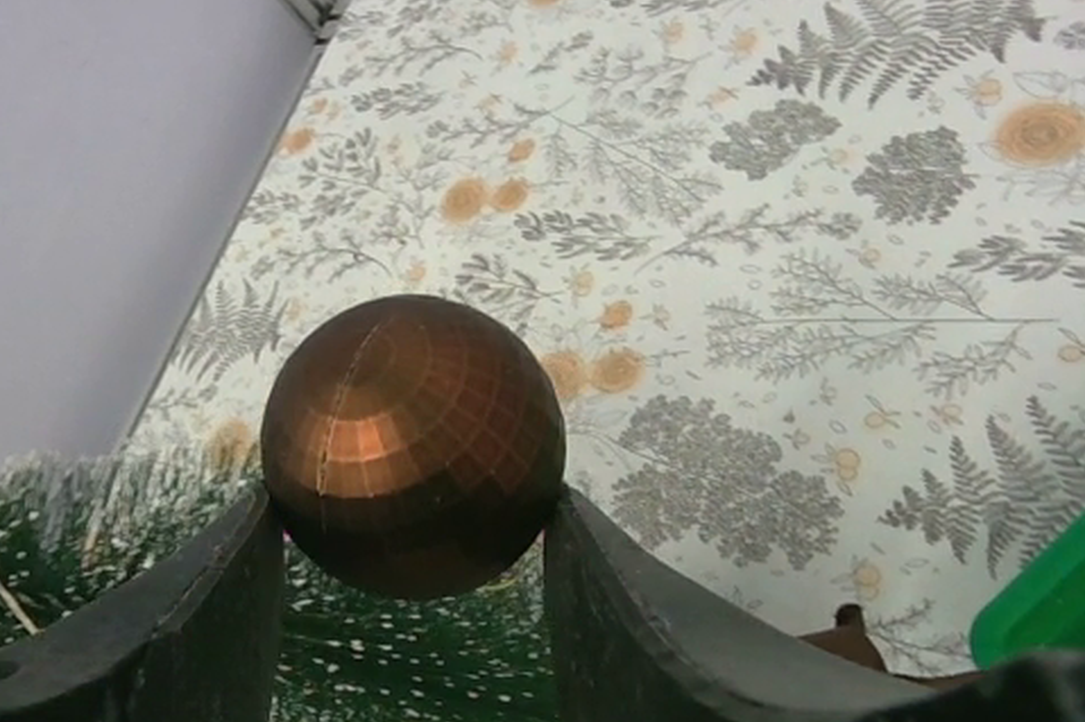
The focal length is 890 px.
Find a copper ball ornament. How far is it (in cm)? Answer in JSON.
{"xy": [413, 440], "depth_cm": 12.3}
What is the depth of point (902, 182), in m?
0.487
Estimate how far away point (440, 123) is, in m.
0.718
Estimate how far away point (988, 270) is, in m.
0.444
